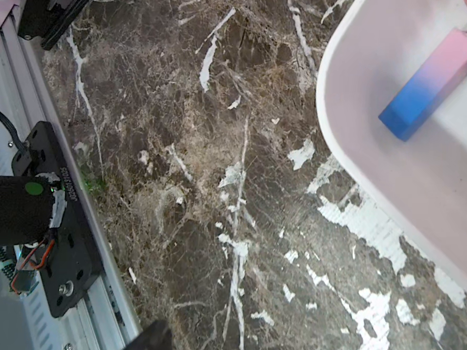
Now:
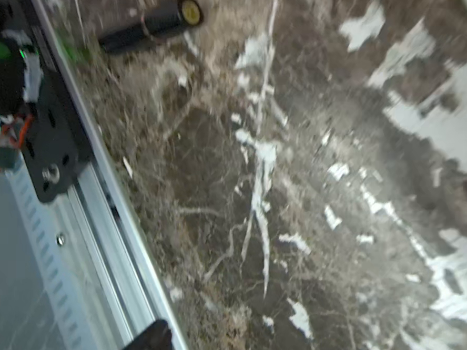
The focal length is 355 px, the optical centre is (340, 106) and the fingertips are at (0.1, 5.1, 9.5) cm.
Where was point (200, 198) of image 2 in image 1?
[190, 293]
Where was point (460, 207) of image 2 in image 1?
[369, 272]
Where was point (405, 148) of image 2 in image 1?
[333, 234]
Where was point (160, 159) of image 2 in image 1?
[159, 264]
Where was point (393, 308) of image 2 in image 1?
out of view
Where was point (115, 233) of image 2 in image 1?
[117, 335]
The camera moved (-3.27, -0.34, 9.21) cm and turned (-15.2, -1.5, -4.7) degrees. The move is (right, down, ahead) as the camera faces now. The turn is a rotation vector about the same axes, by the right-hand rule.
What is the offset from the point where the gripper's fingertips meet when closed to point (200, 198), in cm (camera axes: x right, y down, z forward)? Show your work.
Match in image 1: (190, 293)
Lens distortion: small, but non-square pixels can throw off triangulation
Depth by eye ≈ 22.3 cm
Right of the camera ≈ -8.8 cm
Down from the camera ≈ 5.4 cm
From the fingertips = (right, down, depth) − fingertips = (-8.8, 5.4, 22.3) − (0.1, 5.1, 9.5) = (-8.9, 0.3, 12.8) cm
Between the fingers? no
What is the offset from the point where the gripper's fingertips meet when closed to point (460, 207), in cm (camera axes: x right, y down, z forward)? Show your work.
Match in image 1: (369, 272)
Lens distortion: small
Without the rotation = (369, 272) rotated by (15.2, 1.5, 4.7) degrees = (367, 170)
Parallax in x = 367 − 460 = -93 px
Pixels from centre = 367 − 340 = 27 px
Depth = (focal length × move right − pixels from centre × move ahead) / parallax = (355 × (-3.27) − 27 × 9.21) / (-93) = (-1160.85 − 248.67) / (-93) = -1409.52 / (-93) = 15.2 cm
Right of the camera ≈ 5.1 cm
Down from the camera ≈ 4.1 cm
From the fingertips = (right, down, depth) − fingertips = (5.1, 4.1, 15.2) − (0.1, 5.1, 9.5) = (5.0, -1.0, 5.7) cm
Between the fingers? no
